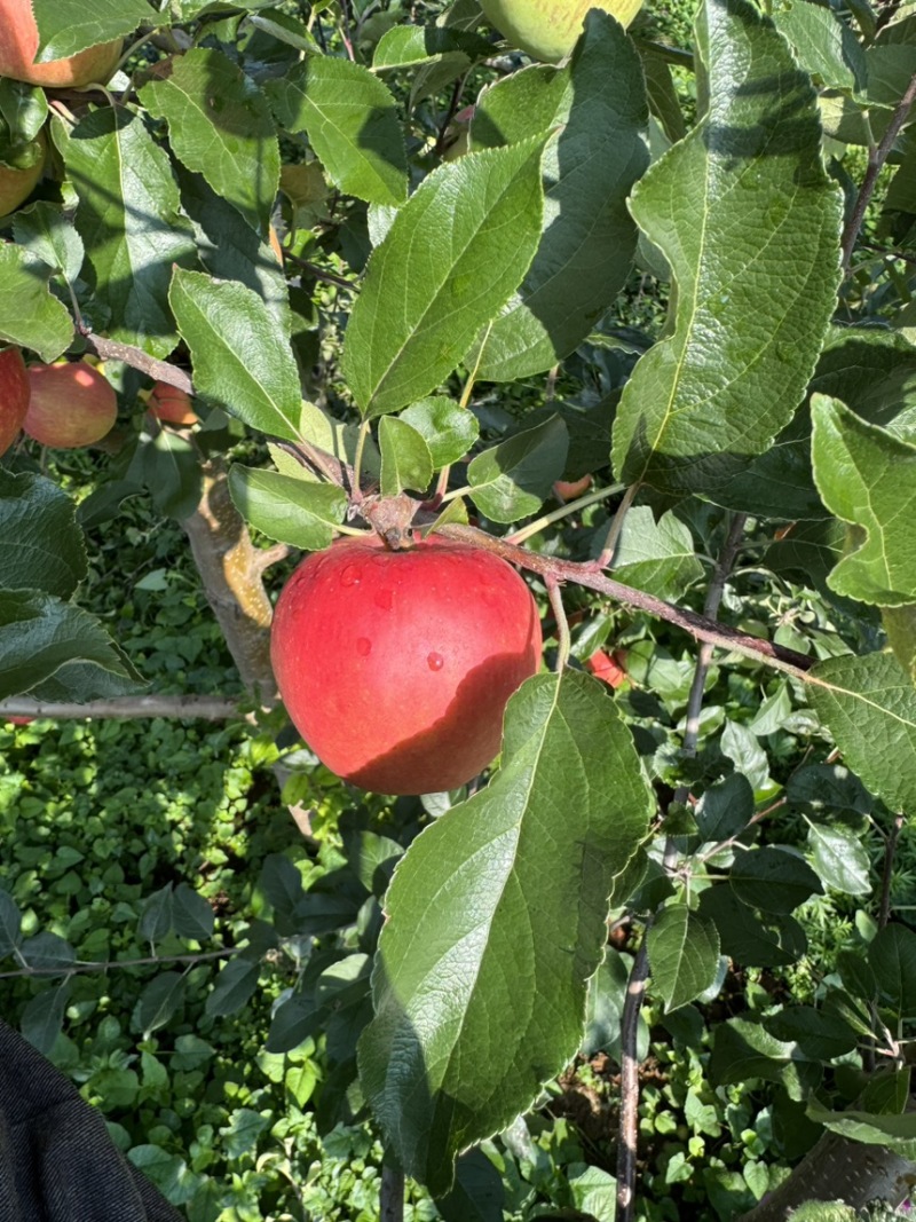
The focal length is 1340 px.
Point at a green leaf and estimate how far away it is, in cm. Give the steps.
Position in the image: (502, 929)
Opposite edges: (407, 1171), (598, 683)
Apparent size = sqrt((598 - 407)^2 + (1171 - 683)^2) = 524 px
True size: about 12.6 cm
Distance from the camera = focal length * true size / apparent size = 1340 * 12.6 / 524 = 32.2 cm
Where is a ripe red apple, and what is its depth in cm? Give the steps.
Position in the image: (403, 659)
Opposite edges: (281, 691), (541, 624)
Apparent size = sqrt((541 - 281)^2 + (691 - 624)^2) = 268 px
True size: about 7.4 cm
Distance from the camera = focal length * true size / apparent size = 1340 * 7.4 / 268 = 37.0 cm
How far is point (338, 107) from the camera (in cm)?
40.6
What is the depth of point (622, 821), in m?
0.322
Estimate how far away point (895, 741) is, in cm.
32.7
